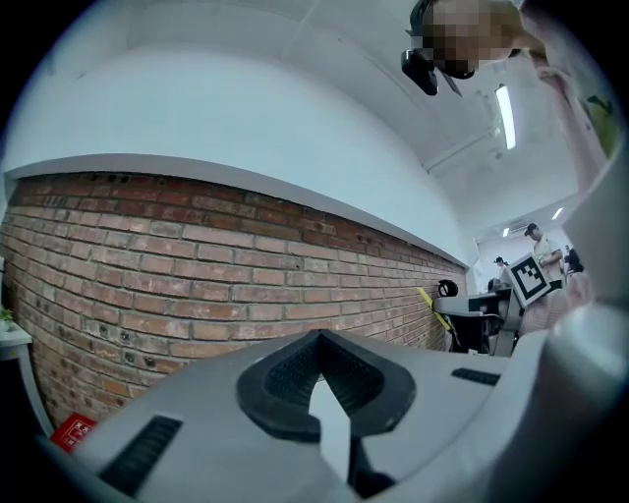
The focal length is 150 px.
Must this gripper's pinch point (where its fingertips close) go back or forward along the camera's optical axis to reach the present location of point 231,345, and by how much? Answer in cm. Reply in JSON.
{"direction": "forward", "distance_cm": 25.2}

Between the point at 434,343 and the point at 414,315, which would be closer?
the point at 414,315

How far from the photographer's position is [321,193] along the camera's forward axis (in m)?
0.505

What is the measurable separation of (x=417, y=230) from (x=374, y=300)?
576 millimetres

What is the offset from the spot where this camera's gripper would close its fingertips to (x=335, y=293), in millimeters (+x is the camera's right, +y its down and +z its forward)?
(73, 111, 481)

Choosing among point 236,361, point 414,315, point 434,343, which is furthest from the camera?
point 434,343

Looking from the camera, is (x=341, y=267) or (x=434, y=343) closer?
(x=341, y=267)

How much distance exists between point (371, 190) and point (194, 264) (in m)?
0.806

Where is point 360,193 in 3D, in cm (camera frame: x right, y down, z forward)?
(20.1, -27.3, 62.9)

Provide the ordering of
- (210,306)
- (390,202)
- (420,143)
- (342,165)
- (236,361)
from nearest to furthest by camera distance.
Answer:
(236,361) → (210,306) → (342,165) → (390,202) → (420,143)

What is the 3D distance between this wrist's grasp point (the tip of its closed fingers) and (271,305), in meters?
0.397

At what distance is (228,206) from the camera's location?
46.4 centimetres

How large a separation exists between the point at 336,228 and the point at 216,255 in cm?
50.5

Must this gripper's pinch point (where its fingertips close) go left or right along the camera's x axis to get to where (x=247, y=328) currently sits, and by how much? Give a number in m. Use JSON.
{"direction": "left", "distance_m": 0.216}

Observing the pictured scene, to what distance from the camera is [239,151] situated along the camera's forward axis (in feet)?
1.247

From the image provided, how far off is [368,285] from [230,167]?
728mm

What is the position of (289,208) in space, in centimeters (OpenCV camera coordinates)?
(-10.7, -18.2, 58.6)

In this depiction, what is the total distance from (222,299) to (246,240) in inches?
7.99

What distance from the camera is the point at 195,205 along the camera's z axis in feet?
1.329

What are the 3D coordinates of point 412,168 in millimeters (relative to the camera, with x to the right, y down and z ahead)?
(1045, -920, 1312)

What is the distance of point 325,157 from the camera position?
0.576 metres

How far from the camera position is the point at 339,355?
0.270 feet

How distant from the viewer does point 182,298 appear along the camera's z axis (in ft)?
1.084

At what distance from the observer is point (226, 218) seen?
0.453 metres

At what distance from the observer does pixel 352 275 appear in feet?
2.164

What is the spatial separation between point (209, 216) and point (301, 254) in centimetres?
35.0
